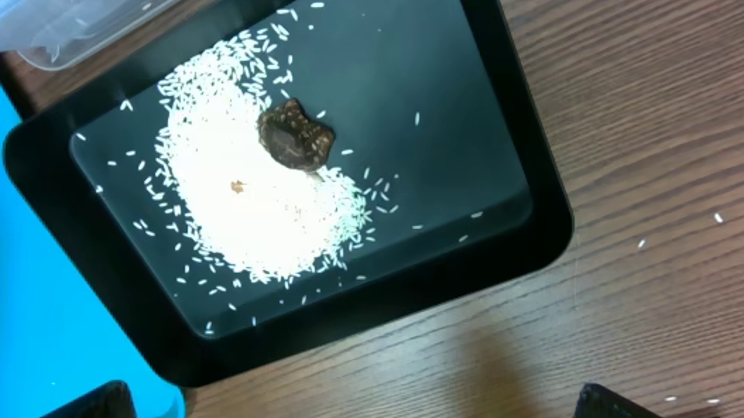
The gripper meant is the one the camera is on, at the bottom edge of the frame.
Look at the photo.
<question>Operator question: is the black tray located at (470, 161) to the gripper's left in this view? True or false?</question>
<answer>False</answer>
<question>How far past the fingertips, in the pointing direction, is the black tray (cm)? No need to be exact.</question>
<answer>About 19 cm</answer>
